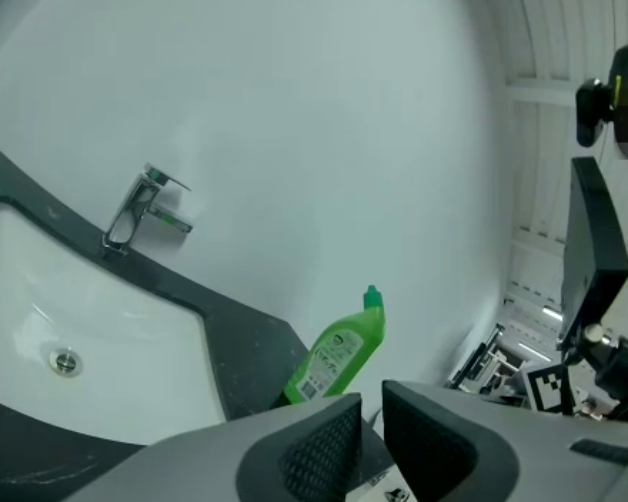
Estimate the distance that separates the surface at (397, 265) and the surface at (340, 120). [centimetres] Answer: 61.5 centimetres
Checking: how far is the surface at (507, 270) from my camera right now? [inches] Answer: 91.3 inches
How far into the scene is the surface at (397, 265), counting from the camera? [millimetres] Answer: 889 millimetres
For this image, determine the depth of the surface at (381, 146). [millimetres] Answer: 652 millimetres
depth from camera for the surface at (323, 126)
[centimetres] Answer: 54.6 centimetres
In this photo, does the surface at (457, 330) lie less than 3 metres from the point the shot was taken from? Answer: yep
